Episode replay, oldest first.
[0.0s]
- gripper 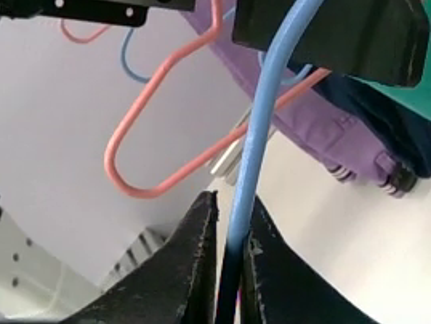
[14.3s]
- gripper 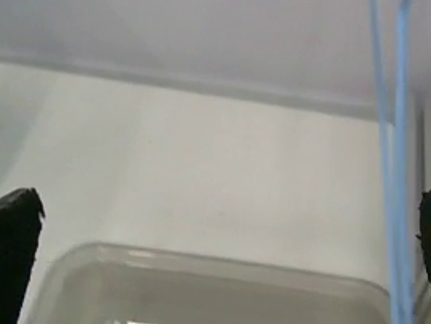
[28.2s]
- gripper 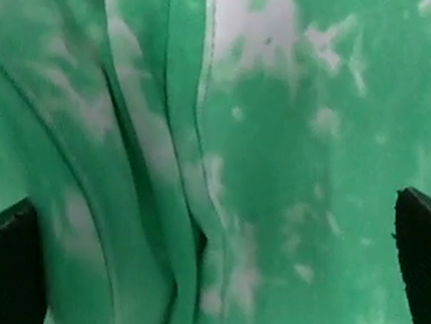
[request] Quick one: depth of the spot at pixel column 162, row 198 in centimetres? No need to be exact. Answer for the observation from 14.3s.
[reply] 71 centimetres.
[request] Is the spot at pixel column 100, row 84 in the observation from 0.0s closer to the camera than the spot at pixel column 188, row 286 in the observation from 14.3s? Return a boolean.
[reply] False
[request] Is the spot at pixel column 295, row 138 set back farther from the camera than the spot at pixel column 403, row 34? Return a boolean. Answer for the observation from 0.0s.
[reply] True
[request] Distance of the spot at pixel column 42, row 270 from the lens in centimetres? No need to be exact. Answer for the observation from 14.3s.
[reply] 66 centimetres.
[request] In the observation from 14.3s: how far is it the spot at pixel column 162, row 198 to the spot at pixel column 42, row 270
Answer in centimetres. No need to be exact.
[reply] 15 centimetres.
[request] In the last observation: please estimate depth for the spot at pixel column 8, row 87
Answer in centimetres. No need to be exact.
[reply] 13 centimetres.
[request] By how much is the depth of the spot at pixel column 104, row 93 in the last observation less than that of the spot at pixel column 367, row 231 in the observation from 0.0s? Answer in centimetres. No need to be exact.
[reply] 50 centimetres.
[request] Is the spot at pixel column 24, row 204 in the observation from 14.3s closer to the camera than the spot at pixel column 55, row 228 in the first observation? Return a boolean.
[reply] True
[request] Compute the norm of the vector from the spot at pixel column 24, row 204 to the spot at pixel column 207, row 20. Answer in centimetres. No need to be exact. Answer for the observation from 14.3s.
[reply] 63 centimetres.
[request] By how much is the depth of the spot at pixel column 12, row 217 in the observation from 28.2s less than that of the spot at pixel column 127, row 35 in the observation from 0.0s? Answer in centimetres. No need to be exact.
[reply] 68 centimetres.
